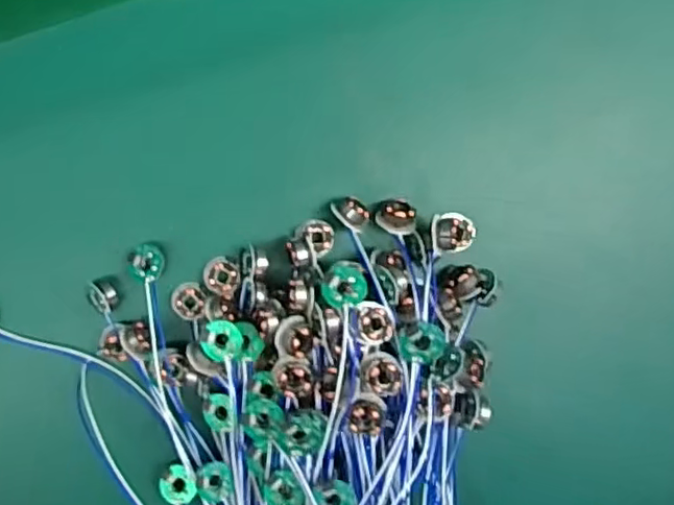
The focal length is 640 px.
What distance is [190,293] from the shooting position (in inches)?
11.36

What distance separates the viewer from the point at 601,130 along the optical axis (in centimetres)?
35.6

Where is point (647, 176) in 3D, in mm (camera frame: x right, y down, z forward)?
(144, -38, 354)

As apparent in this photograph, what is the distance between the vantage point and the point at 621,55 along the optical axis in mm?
357

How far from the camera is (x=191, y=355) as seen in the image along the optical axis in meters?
0.28

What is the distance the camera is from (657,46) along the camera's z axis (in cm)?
35.7

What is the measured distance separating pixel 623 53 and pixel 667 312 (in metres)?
0.13

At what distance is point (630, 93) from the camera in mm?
355

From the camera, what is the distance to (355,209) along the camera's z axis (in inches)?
11.50

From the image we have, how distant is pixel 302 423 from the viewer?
263mm

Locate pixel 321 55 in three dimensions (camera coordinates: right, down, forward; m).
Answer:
(-0.011, -0.100, 0.330)

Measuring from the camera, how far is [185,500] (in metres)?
0.29

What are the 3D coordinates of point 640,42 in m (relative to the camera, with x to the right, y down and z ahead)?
(0.143, -0.105, 0.357)

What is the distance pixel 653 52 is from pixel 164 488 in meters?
0.32
